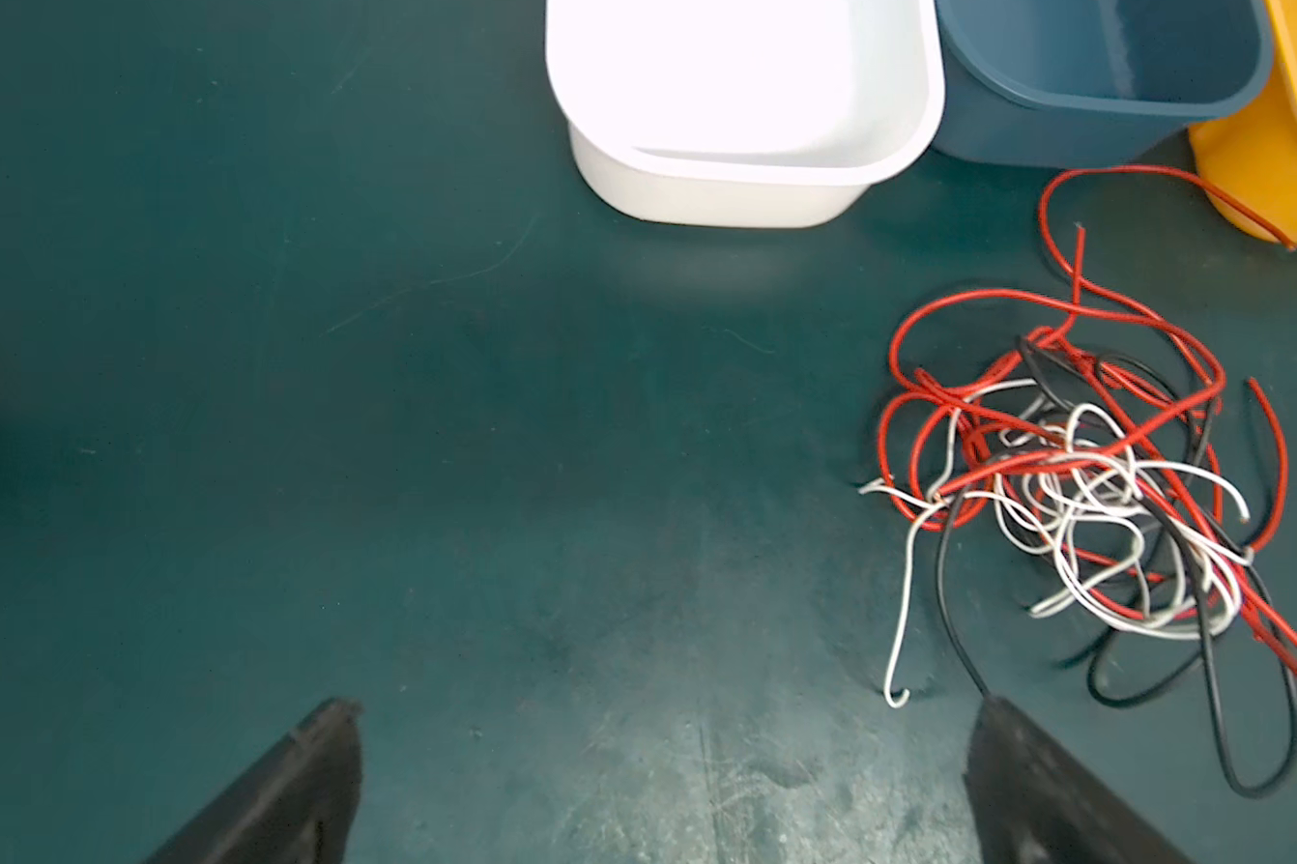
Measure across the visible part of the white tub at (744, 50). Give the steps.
Physical span ≈ 16.4 cm
Edges: (547, 21), (935, 21)
Span in the image = 935 - 547 = 388 px
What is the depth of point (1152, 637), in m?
0.29
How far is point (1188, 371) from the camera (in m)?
0.33
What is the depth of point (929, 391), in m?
0.29
